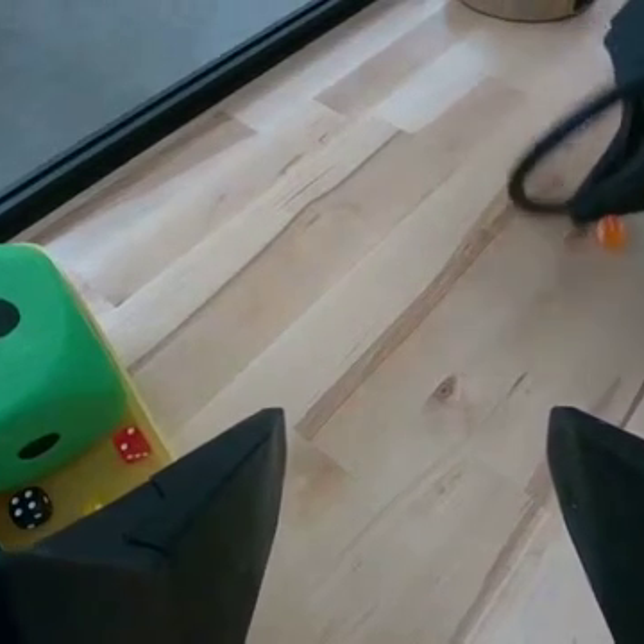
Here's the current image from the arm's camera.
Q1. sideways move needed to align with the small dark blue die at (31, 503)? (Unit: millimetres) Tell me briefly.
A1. Probably 169 millimetres to the left.

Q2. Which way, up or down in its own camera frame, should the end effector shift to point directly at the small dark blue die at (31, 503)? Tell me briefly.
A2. Down from the camera's view.

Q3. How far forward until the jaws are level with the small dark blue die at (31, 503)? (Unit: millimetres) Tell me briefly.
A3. Roughly 128 millimetres ahead of the tips.

